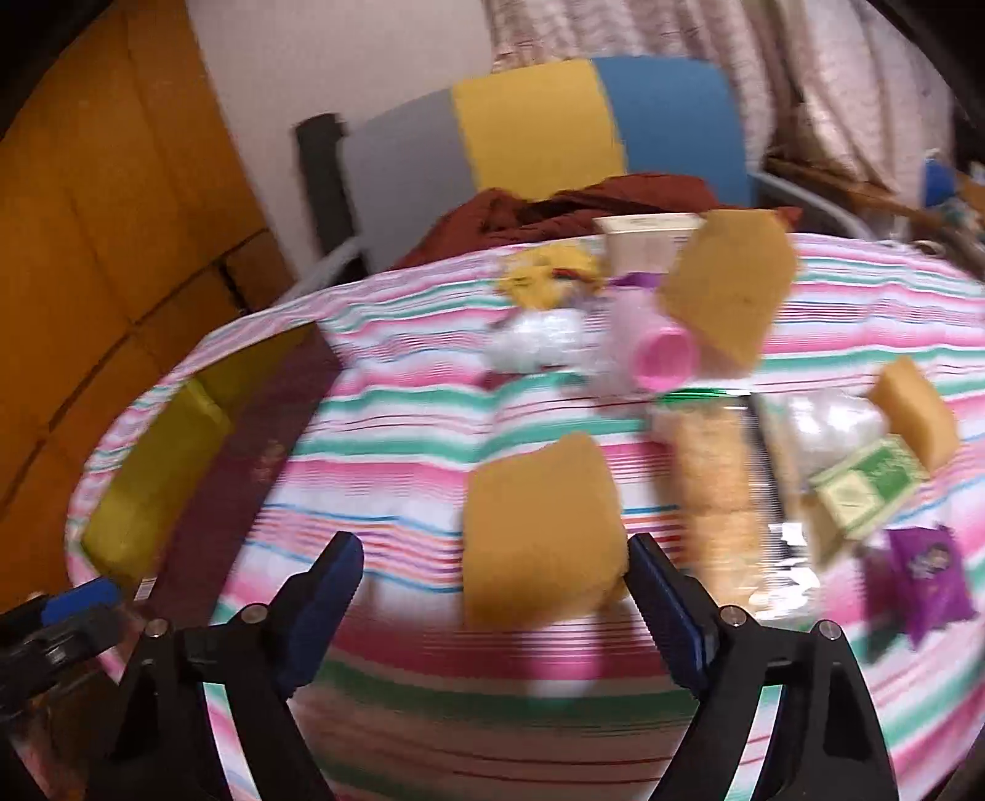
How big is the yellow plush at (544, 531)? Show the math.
Actual size ≈ 5.3 cm
Edge pixels: (463, 548), (620, 517)
Size in the image = √((620 - 463)² + (548 - 517)²) = 160 px
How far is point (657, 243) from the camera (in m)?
0.26
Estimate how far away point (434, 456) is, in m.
0.21
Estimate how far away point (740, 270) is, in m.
0.13
